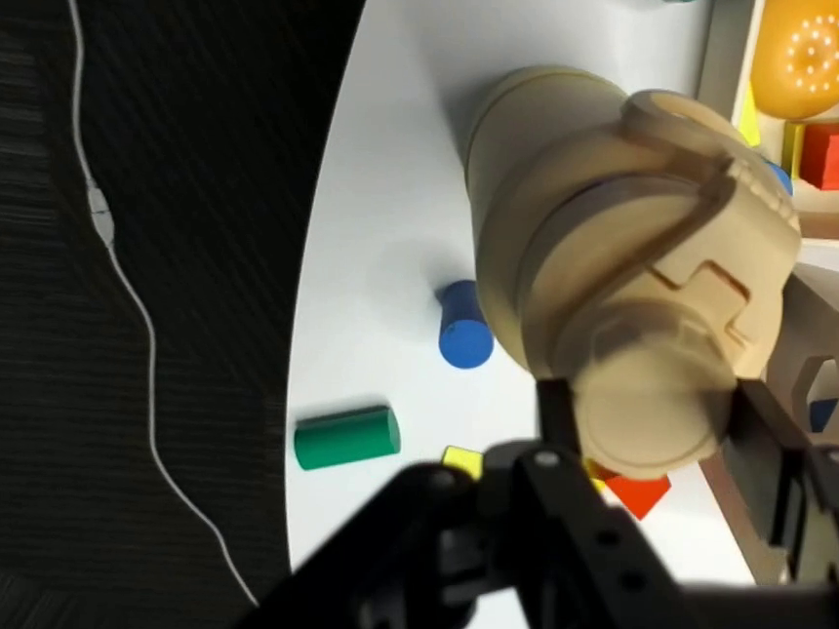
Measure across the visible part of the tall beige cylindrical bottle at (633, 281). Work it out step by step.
True size ≈ 9.2 cm
Edge pixels: (475, 244), (781, 316)
Apparent size = √((781 − 475)² + (316 − 244)²) = 314 px
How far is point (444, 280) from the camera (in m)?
0.435
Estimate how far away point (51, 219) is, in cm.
115.7
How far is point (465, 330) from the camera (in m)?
0.381
